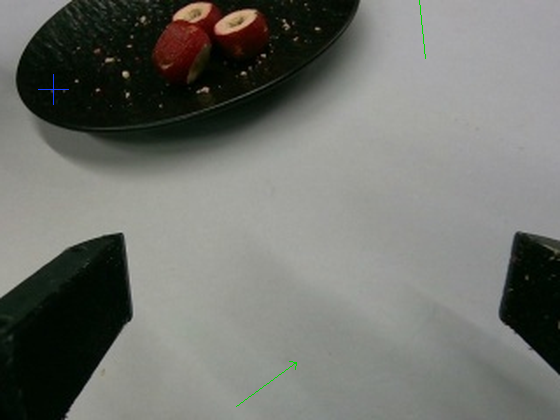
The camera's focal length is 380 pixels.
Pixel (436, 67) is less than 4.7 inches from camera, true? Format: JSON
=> {"answer": false}
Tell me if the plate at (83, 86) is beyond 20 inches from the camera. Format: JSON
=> {"answer": false}
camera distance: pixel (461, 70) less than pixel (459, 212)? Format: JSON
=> {"answer": false}
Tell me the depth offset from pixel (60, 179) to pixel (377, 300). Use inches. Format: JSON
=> {"answer_in": -2.6}
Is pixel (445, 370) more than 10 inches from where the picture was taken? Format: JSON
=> {"answer": false}
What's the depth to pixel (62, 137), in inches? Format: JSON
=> {"answer_in": 8.4}
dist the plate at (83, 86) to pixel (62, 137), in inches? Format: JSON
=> {"answer_in": 1.2}
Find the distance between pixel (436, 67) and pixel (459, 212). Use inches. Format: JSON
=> {"answer_in": 3.5}
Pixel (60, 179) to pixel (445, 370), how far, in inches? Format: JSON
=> {"answer_in": 7.5}
